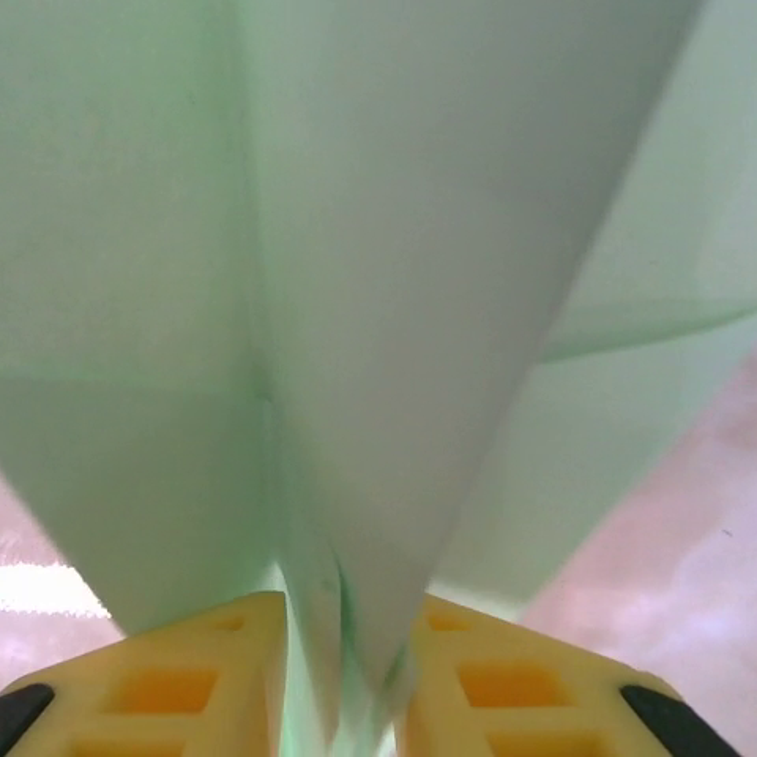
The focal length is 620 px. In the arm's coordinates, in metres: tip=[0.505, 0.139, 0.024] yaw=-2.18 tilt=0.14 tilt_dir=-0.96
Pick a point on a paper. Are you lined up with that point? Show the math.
Paper: at (248, 243)
Spot straight below the gripper: (335, 573)
Gap right in the image ≈ -0.012 m
Gap up in the image ≈ 0.054 m
Image right, in the arm's axes = (cos(yaw), sin(yaw)) = (cos(-2.18), sin(-2.18)) = (-0.572, -0.820)
Image up, in the arm's axes = (-sin(yaw), cos(yaw)) = (0.820, -0.572)
Move = gap right × image right + gap up × image up = -0.012 × (-0.572, -0.820) + 0.054 × (0.820, -0.572) = (0.051, -0.021) m
Goal = tip + move = (0.505, 0.139) + (0.051, -0.021) = (0.556, 0.118) m
Distance to move = √(0.051² + (-0.021)²) = 0.055 m
Lined up (within 0.02 m)? 0.055 ≥ 0.02, so no
